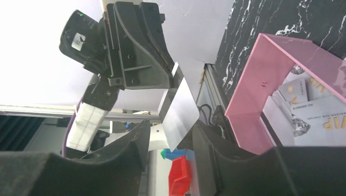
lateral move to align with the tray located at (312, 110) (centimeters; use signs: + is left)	-17.6
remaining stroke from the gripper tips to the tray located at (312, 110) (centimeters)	4.1
